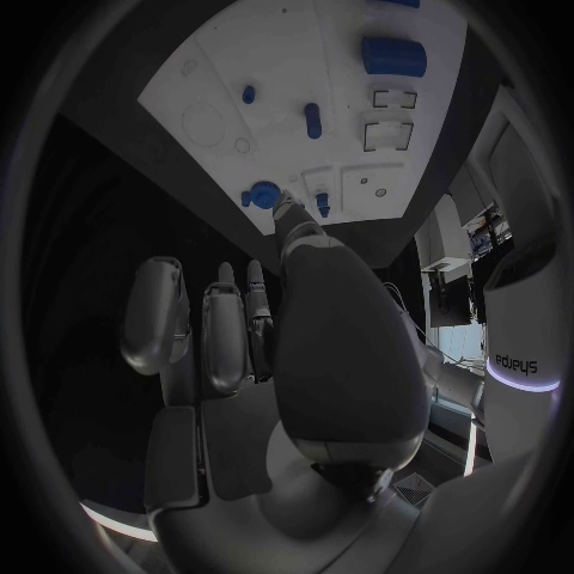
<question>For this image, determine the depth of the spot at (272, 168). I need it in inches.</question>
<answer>9.6 inches</answer>
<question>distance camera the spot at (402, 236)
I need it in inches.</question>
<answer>16.4 inches</answer>
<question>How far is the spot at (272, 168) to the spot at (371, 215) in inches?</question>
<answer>9.9 inches</answer>
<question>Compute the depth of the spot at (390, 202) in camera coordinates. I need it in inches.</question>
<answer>11.3 inches</answer>
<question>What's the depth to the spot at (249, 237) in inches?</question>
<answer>18.6 inches</answer>
